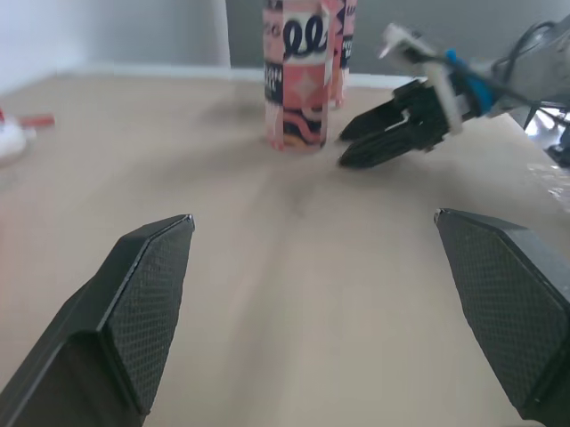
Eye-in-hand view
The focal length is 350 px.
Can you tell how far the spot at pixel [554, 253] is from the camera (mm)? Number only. 66
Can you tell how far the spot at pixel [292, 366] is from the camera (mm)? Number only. 192
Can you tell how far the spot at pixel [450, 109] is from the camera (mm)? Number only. 317
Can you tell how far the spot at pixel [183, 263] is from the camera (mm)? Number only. 90
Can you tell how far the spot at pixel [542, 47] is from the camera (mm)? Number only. 296
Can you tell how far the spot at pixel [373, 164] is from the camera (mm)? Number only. 355
